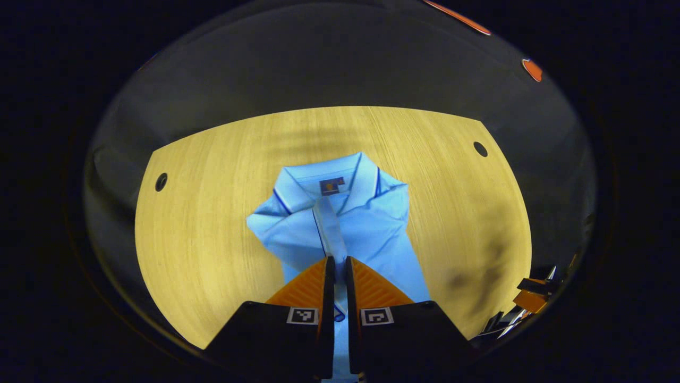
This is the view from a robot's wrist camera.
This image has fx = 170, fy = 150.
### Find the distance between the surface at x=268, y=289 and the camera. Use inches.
8.4 in

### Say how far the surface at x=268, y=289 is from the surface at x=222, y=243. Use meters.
0.118 m

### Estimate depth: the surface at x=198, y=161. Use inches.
11.4 in

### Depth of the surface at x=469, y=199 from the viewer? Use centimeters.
28.8 cm

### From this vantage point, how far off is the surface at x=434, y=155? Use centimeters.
32.3 cm

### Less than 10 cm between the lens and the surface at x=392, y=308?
yep

